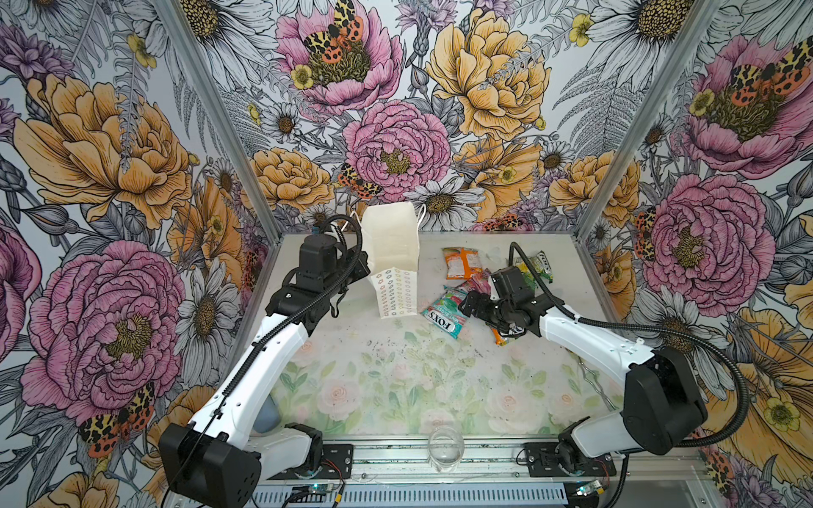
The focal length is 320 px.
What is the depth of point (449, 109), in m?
0.920
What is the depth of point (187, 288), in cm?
80.3
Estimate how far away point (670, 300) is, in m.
0.850
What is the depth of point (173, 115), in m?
0.758
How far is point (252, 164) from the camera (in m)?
1.040
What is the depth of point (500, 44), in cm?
80.4
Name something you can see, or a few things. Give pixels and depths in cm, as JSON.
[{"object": "orange snack packet", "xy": [461, 262], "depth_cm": 110.8}, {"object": "clear glass cup", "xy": [446, 442], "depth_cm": 78.6}]
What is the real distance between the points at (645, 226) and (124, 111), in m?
1.290
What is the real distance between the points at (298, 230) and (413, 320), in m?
0.617
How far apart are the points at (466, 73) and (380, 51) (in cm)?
22.8
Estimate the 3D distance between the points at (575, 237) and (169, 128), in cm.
132.0
